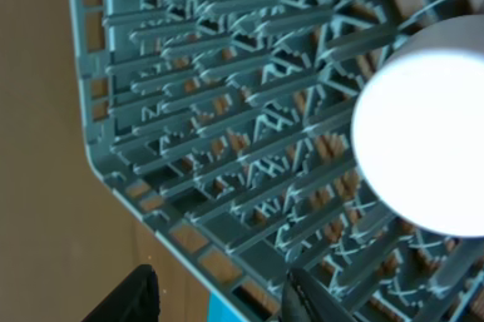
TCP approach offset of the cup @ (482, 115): 9.9 cm.
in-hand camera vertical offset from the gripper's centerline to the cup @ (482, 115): Up 0.5 cm.
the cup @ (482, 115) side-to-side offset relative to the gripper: Right 11.8 cm.
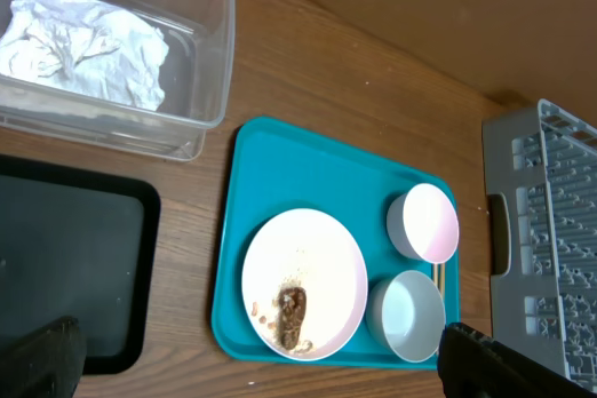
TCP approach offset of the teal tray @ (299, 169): 41.6 cm.
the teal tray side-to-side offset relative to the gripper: Right 4.9 cm.
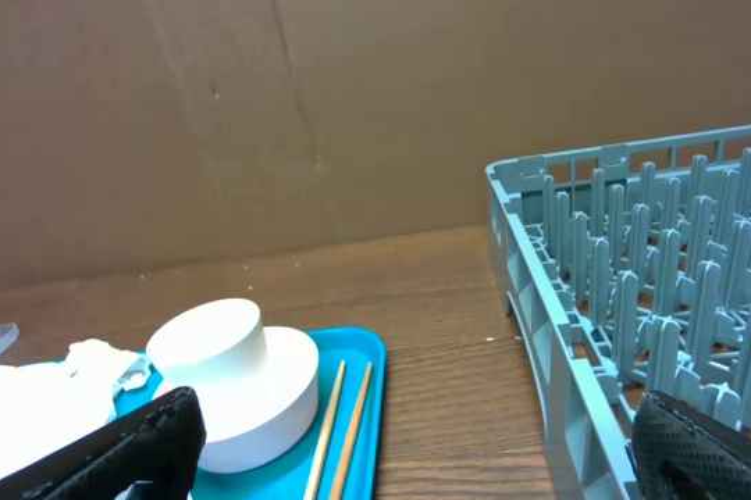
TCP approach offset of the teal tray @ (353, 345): 26.5 cm.
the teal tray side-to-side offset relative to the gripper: Left 5.8 cm.
